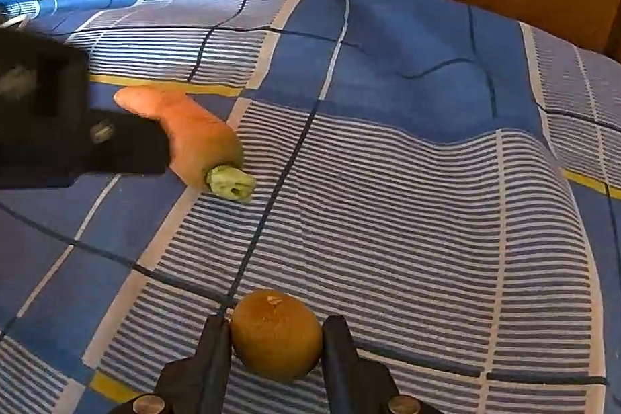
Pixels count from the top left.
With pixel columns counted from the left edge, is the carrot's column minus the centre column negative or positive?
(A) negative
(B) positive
A

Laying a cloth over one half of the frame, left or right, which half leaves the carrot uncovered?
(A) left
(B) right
B

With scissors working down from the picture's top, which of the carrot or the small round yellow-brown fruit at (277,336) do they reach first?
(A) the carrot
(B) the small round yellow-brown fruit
A

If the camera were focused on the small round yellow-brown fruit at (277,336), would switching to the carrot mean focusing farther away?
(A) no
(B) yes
B

